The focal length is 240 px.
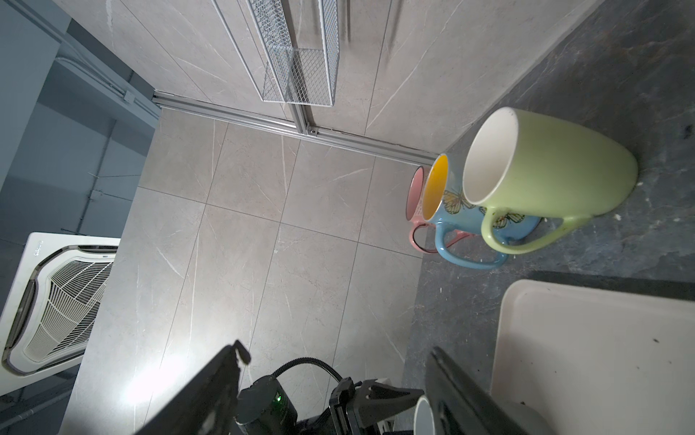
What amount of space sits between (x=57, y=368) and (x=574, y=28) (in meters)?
2.97

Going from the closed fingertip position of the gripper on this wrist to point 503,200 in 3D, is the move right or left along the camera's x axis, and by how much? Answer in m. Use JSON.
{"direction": "right", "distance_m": 0.148}

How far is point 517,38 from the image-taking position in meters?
0.36

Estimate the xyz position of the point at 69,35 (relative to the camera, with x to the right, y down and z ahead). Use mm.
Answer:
(-1882, -1229, 1750)

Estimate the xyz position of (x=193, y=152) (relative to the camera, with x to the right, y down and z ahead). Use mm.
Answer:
(-463, -204, 814)

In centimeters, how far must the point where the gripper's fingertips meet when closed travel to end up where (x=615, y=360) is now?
23.2

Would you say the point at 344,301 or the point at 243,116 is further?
the point at 243,116

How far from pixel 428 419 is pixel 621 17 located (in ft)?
1.34

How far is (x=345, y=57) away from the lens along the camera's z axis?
1.560 feet

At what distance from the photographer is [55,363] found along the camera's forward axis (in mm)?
1717

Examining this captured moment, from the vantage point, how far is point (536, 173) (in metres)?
0.19

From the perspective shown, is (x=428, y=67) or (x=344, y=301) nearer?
(x=428, y=67)

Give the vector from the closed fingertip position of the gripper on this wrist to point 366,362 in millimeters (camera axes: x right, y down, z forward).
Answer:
(101, 341, 610)

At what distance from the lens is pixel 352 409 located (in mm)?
268

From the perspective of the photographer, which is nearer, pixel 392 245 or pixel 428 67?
pixel 428 67

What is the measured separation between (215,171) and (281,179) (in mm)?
220

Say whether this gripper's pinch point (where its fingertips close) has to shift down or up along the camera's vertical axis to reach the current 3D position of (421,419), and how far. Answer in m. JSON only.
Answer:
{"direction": "down", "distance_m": 0.139}

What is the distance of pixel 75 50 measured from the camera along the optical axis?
1784mm

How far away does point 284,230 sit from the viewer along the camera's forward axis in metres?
0.77

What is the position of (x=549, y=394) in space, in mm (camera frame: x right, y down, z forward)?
(200, 152, 223)

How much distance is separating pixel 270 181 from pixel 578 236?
0.72m

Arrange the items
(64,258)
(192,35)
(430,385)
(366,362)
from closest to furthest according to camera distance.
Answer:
1. (430,385)
2. (192,35)
3. (366,362)
4. (64,258)

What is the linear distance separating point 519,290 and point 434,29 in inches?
14.46

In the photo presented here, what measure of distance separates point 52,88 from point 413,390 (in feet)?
10.93

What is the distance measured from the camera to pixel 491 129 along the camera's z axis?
240 millimetres

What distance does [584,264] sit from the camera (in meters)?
0.22

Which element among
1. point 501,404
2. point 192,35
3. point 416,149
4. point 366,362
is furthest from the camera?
point 416,149
